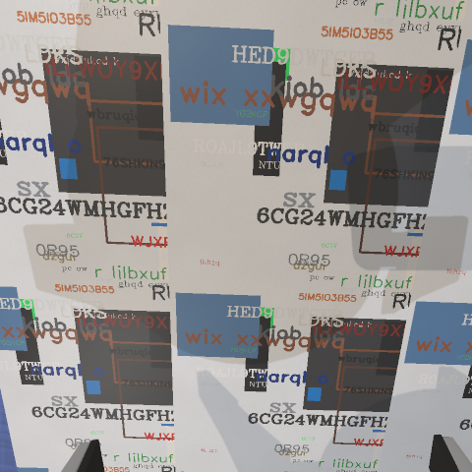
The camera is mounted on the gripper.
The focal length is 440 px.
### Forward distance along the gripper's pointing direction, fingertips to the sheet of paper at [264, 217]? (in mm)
60 millimeters in the pointing direction.

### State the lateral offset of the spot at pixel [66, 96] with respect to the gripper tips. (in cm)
Maybe 6.3 centimeters to the left.

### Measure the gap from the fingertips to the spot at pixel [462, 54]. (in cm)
12.9 centimeters in a straight line.

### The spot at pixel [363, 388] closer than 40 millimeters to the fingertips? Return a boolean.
False

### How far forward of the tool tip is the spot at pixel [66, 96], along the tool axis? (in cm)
The spot at pixel [66, 96] is 5.9 centimeters ahead.

